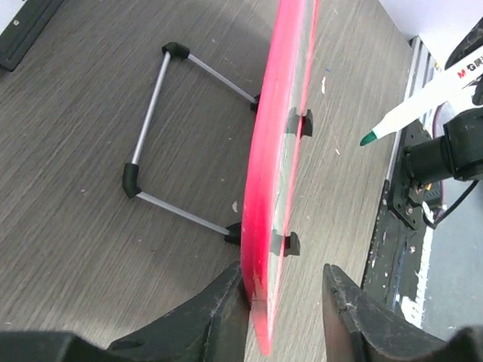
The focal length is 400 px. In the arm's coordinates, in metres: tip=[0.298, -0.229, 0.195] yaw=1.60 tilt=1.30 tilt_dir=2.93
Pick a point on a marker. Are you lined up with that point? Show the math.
Marker: at (467, 69)
Spot straight below the gripper: (118, 312)
Offset right in the picture ≈ 0.040 m
Offset up in the picture ≈ 0.075 m
Picture right, in the arm's axes = (cos(yaw), sin(yaw)) = (cos(1.60), sin(1.60)) = (-0.029, 1.000)
Picture up, in the arm's axes = (-sin(yaw), cos(yaw)) = (-1.000, -0.029)
Move = offset right · picture right + offset up · picture up = 0.040 · (-0.029, 1.000) + 0.075 · (-1.000, -0.029) = (-0.076, 0.038) m
Target = tip + move = (0.298, -0.229) + (-0.076, 0.038) = (0.222, -0.191) m
Length of the move = √((-0.076)² + 0.038²) = 0.085 m
Lined up (within 0.02 m)? 0.085 ≥ 0.02, so no
